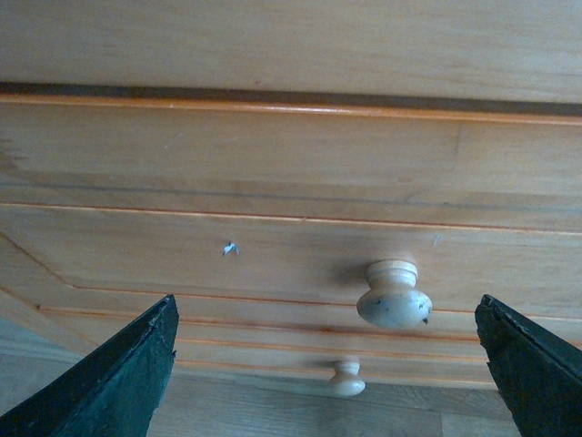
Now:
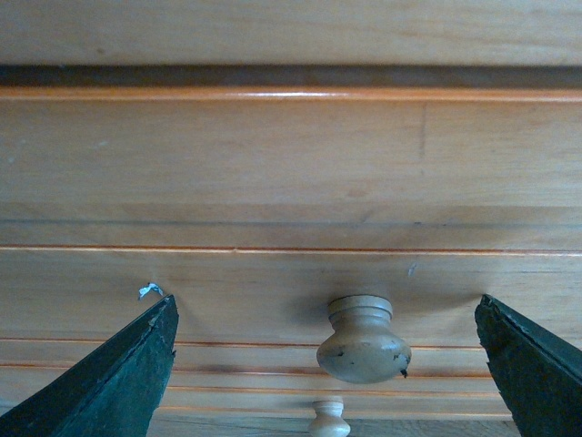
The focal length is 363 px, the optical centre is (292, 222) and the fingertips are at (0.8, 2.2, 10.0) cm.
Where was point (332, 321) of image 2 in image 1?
[369, 280]
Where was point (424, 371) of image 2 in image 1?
[435, 334]
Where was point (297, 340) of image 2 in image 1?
[333, 299]
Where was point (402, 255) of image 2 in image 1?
[431, 228]
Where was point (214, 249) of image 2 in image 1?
[288, 218]
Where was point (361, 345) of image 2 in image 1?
[395, 296]
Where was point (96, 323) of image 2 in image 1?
[173, 277]
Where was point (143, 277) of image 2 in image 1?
[225, 238]
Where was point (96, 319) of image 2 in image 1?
[175, 273]
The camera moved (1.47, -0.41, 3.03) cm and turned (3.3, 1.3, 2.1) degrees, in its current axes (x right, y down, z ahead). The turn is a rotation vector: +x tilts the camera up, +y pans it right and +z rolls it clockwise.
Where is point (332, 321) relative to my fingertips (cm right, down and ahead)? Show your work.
In image 1: (369, 280)
Lens distortion: small
Corrected for the turn = (369, 280) rotated by (-3.3, -1.3, -2.1) degrees = (364, 299)
Shift in x = 364 - 332 = 32 px
Pixels from centre = 364 - 292 = 72 px
Depth = (focal length * move right - pixels from centre * move ahead) / shift = (363 * 1.47 - 72 * 3.03) / 32 = (533.61 - 218.16) / 32 = 315.45 / 32 = 9.9 cm
Right of the camera = (x - centre x) * depth / focal length = (332 - 292) * 9.9 / 363 = 1.1 cm
Down from the camera = (y - centre y) * depth / focal length = (321 - 222) * 9.9 / 363 = 2.7 cm
Offset = (right, down, depth) - fingertips = (1.1, 2.7, 9.9) - (0.8, 2.2, 10.0) = (0.3, 0.5, -0.1) cm
Between the fingers? yes
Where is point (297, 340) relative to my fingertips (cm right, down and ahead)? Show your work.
In image 1: (333, 299)
Lens distortion: small
Corrected for the turn = (333, 299) rotated by (-3.3, -1.3, -2.1) degrees = (328, 319)
Shift in x = 328 - 297 = 31 px
Pixels from centre = 328 - 292 = 36 px
Depth = (focal length * move right - pixels from centre * move ahead) / shift = (363 * 1.47 - 36 * 3.03) / 31 = (533.61 - 109.08) / 31 = 424.53 / 31 = 13.7 cm
Right of the camera = (x - centre x) * depth / focal length = (297 - 292) * 13.7 / 363 = 0.2 cm
Down from the camera = (y - centre y) * depth / focal length = (340 - 222) * 13.7 / 363 = 4.5 cm
Offset = (right, down, depth) - fingertips = (0.2, 4.5, 13.7) - (0.8, 2.2, 10.0) = (-0.6, 2.3, 3.7) cm
Between the fingers? no
